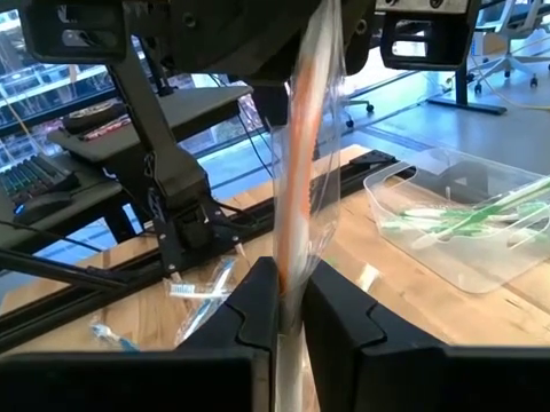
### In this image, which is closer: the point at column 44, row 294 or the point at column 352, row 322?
the point at column 352, row 322

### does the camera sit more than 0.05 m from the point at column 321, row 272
Yes

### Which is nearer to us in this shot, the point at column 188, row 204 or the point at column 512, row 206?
That would be the point at column 512, row 206.

